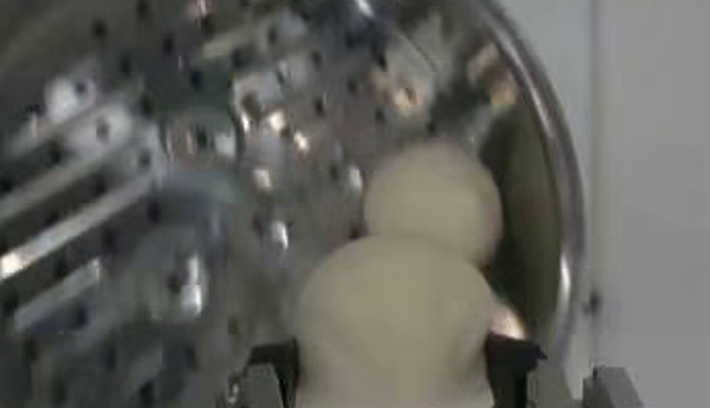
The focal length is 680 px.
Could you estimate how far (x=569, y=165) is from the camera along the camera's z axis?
0.346m

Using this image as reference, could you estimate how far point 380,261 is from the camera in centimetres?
23.5

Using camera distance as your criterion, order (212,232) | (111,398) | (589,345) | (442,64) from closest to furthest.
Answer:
(111,398) → (212,232) → (442,64) → (589,345)

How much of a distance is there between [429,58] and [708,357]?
305 mm

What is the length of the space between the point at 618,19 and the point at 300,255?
0.444m

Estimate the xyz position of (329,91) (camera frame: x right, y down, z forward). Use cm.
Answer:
(-1.4, -6.3, 37.6)

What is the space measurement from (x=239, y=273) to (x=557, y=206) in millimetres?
165

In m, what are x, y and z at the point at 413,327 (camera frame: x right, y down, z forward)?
(0.020, 0.041, 0.227)

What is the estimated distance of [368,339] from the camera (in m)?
0.227

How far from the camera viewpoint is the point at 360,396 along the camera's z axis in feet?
0.731

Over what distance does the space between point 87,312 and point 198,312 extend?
0.165ft

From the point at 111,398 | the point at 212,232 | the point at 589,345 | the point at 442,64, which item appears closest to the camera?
the point at 111,398

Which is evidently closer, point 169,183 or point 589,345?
point 169,183

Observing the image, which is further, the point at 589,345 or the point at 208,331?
the point at 589,345

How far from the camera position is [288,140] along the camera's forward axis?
1.188ft

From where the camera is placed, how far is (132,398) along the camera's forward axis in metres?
0.311

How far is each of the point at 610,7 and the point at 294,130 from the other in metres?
0.428

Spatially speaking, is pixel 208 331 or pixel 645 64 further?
pixel 645 64

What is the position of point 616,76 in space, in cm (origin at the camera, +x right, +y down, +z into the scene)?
(24.4, -11.9, 62.6)

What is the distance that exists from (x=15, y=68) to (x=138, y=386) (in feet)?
0.518

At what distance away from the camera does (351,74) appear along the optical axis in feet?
1.252

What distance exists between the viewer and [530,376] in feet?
0.641

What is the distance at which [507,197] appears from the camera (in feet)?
1.220
